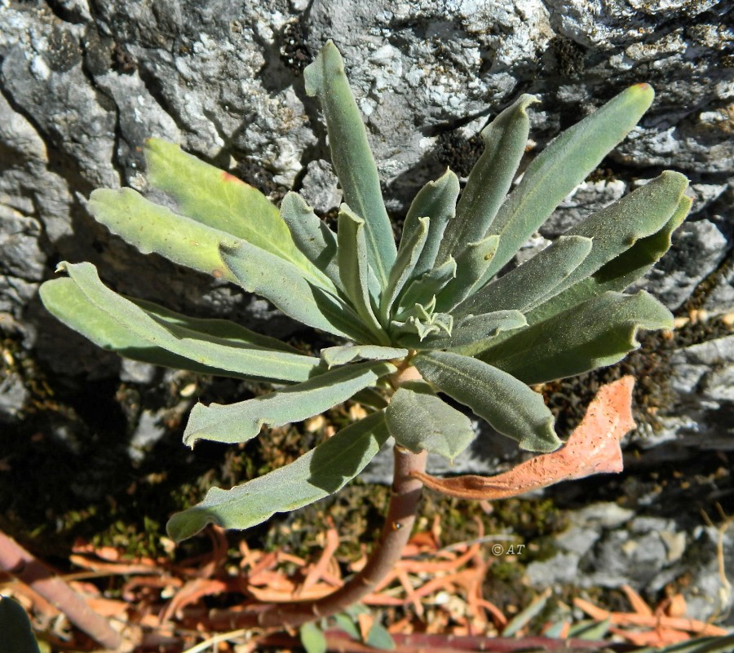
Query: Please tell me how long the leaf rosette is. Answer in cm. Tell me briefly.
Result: 10.2 centimetres or so.
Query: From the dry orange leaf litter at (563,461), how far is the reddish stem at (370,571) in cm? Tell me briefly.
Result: Estimated: 5.0 centimetres.
